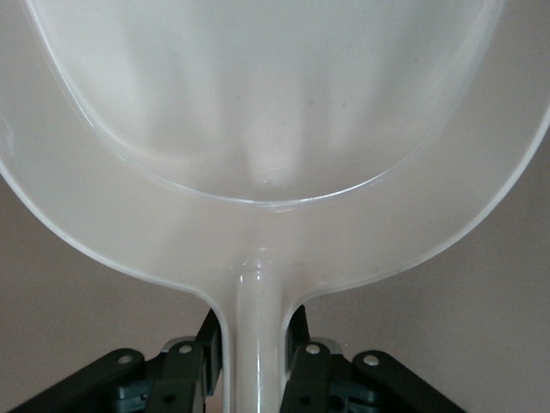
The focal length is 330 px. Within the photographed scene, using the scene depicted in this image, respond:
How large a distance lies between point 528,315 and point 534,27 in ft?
0.594

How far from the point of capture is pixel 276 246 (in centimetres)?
15.9

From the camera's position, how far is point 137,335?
0.749 feet

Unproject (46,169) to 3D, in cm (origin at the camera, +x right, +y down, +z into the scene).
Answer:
(-9.3, -1.6, 13.2)

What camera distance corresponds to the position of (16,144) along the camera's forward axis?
0.125 meters

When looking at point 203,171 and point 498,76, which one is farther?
point 203,171

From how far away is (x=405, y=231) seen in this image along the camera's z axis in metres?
0.144

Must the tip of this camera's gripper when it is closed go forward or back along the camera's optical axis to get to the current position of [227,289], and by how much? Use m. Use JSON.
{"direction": "back", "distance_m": 0.023}

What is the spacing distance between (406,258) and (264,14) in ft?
0.394

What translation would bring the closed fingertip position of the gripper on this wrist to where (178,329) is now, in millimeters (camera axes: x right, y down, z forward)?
(-57, 19, 62)

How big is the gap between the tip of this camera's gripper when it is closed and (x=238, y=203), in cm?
6.8

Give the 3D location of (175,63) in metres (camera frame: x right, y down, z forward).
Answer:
(-0.047, -0.068, 0.153)

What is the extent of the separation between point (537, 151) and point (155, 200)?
20.1cm

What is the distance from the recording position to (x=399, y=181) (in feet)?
0.528

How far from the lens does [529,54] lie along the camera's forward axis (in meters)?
0.124

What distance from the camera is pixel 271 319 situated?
0.439ft

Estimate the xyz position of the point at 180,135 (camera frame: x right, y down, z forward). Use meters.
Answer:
(-0.049, -0.038, 0.167)

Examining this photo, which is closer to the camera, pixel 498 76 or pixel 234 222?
pixel 498 76

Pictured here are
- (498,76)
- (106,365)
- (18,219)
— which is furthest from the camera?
(18,219)

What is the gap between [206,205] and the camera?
0.568 feet

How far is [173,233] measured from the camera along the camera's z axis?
0.510ft

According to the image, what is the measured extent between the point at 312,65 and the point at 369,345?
0.184 meters

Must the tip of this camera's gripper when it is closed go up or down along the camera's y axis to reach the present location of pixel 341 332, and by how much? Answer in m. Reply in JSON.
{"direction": "down", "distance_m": 0.021}

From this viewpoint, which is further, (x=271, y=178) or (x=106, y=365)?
(x=271, y=178)

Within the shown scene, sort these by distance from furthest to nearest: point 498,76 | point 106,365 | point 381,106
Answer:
point 381,106 > point 498,76 > point 106,365

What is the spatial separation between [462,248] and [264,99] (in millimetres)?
146

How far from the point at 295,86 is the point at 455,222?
0.092 m
